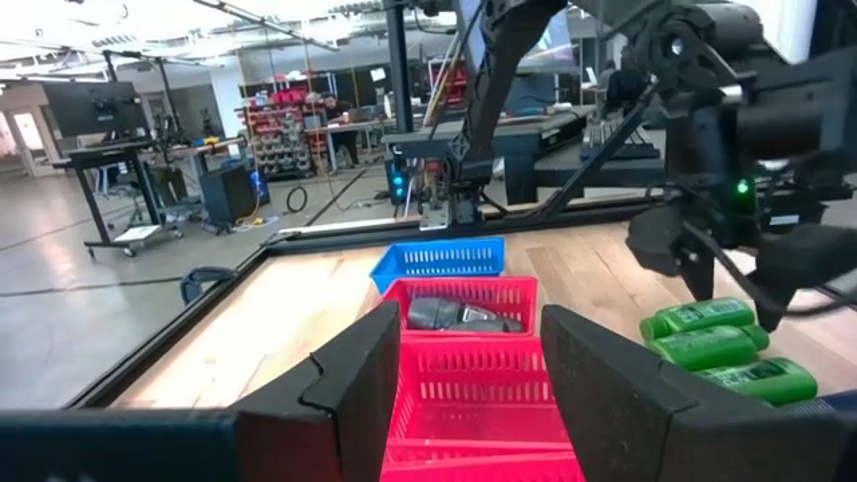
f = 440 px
What lateral offset separates the green tube @ x=718, y=312 from the gripper's fingertips? Answer in a sentence.
Answer:
To line the gripper up with the green tube @ x=718, y=312, it needs to move 0.242 m to the right.
Tell me the along-axis distance from the gripper's tips to the green bottle @ x=715, y=347. Answer in a sentence.
Answer:
Depth-wise, along the approach, the green bottle @ x=715, y=347 lies in front of the fingers by 0.206 m.
In the wrist view, how should the gripper be shifted to sit in line with the green bottle @ x=715, y=347? Answer in a sentence.
Answer:
The planar move that aligns the end effector with the green bottle @ x=715, y=347 is 0.221 m to the right and 0.143 m down.
How much more must the gripper move forward for its fingers to be level with the red basket @ x=504, y=295? Answer in a sentence.
Answer:
The along-axis distance from the fingertips to the red basket @ x=504, y=295 works out to 0.326 m.
